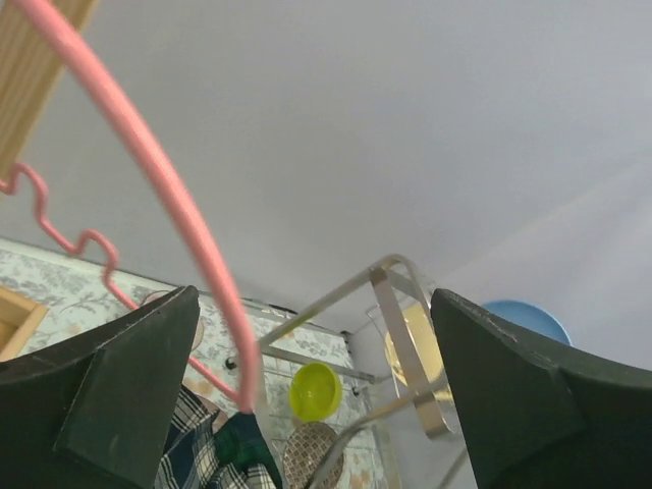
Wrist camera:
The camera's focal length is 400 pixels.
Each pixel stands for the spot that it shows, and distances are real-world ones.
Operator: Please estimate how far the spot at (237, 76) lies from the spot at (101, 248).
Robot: 36.4 centimeters
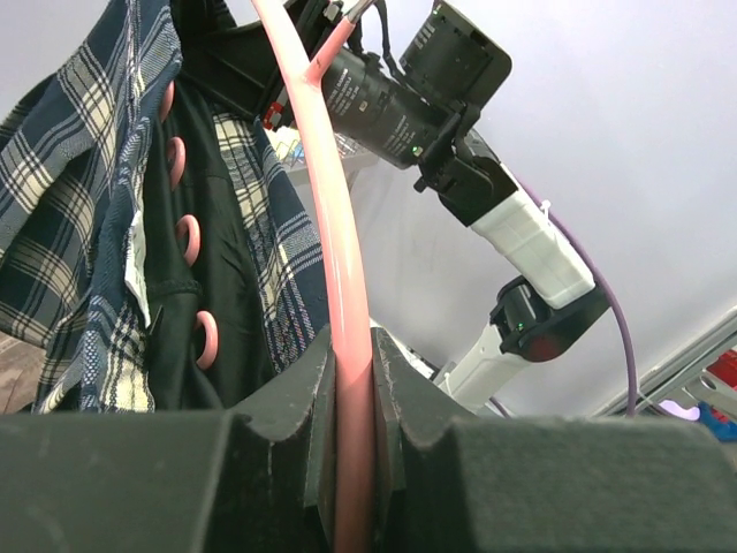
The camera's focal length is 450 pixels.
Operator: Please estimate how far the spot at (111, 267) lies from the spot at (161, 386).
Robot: 5.6 centimeters
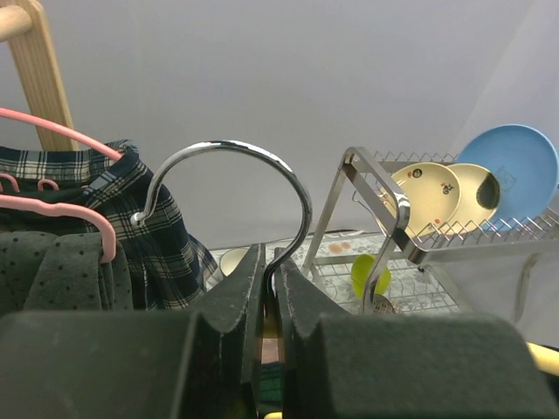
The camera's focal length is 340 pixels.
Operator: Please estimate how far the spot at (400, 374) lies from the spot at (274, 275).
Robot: 8.1 centimeters
